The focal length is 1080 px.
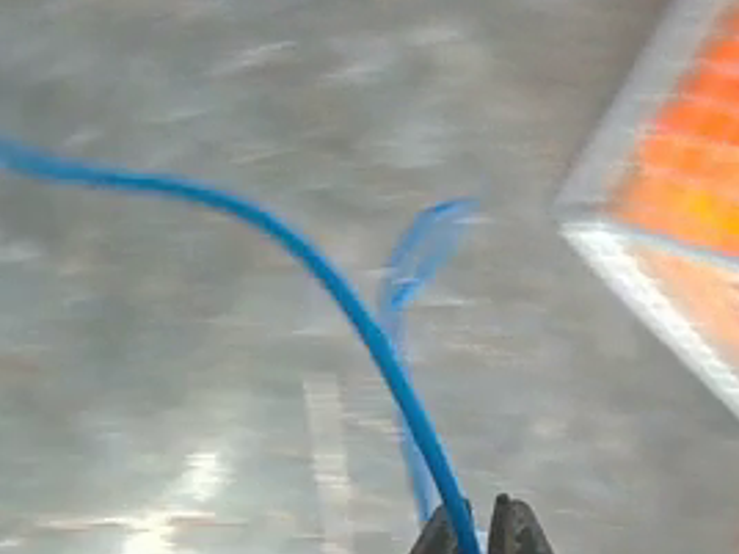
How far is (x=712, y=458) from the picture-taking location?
431 millimetres

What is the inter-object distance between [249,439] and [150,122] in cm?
8.7

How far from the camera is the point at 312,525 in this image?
1.013ft

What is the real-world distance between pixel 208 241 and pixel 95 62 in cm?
4.9

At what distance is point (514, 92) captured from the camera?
12.39 inches

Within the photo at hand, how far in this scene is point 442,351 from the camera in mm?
323

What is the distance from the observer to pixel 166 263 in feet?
0.86

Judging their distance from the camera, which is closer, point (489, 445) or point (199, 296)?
point (199, 296)

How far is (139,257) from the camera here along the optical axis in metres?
0.26

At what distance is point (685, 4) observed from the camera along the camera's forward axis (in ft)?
1.14

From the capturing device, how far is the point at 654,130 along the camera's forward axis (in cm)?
33.5

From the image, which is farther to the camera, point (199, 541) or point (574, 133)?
point (574, 133)

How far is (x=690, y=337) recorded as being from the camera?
39.1 cm

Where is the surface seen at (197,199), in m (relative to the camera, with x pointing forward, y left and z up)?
(0.263, 0.040, 0.017)

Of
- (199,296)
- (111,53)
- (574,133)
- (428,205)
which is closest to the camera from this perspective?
(111,53)

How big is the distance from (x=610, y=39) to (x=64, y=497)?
8.08 inches

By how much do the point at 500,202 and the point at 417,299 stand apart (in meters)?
0.04

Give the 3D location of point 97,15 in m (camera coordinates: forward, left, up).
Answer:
(0.240, 0.056, 0.054)

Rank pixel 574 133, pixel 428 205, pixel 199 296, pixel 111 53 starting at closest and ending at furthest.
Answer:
1. pixel 111 53
2. pixel 199 296
3. pixel 428 205
4. pixel 574 133

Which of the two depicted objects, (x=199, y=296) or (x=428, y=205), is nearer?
(x=199, y=296)

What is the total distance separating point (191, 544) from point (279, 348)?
0.06m

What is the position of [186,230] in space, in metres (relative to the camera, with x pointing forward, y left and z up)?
(0.263, 0.042, 0.010)

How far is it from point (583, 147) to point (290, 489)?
0.452 ft
